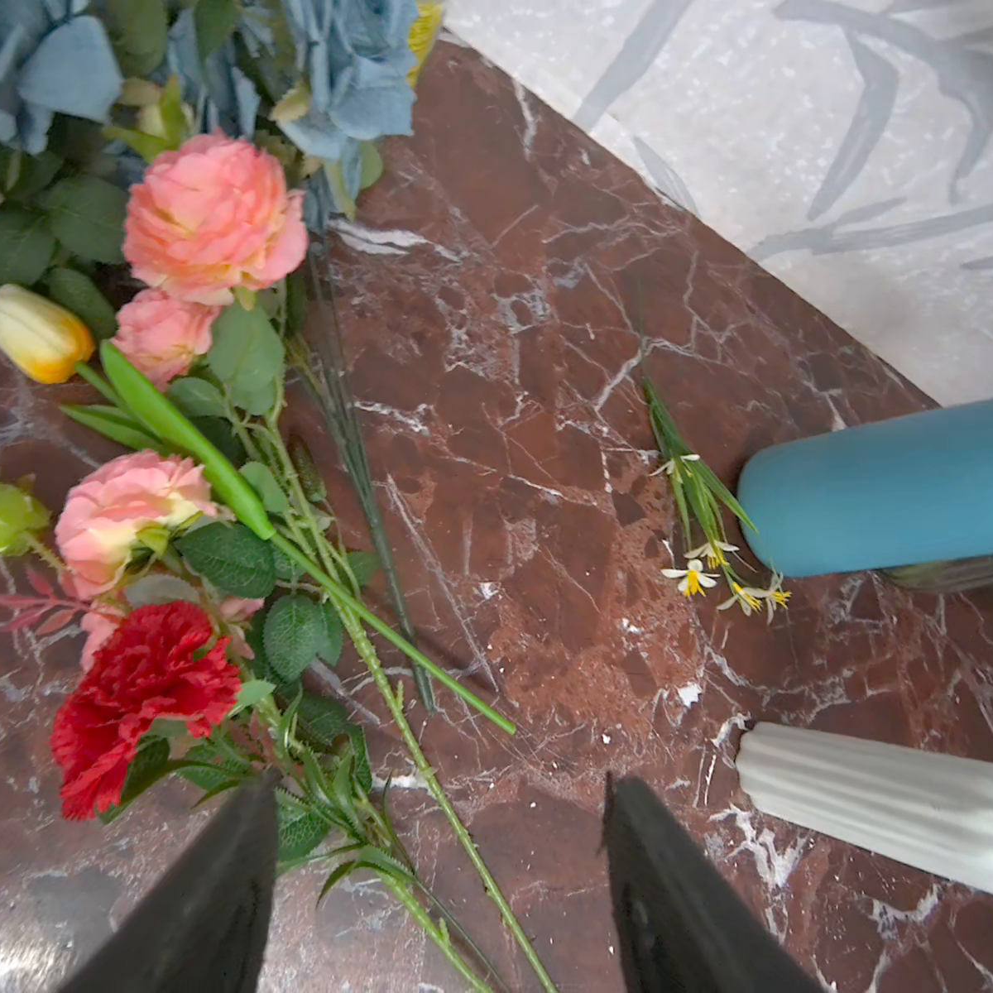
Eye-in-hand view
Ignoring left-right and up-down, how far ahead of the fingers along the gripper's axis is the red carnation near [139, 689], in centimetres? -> 8.0 cm
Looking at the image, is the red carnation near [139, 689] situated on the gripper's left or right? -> left
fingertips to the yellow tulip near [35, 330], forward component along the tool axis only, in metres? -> 0.193 m
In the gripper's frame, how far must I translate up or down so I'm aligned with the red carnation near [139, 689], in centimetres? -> 5.4 cm down
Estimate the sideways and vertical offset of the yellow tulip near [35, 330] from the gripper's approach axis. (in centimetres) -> 18.4 cm left, 3.6 cm up
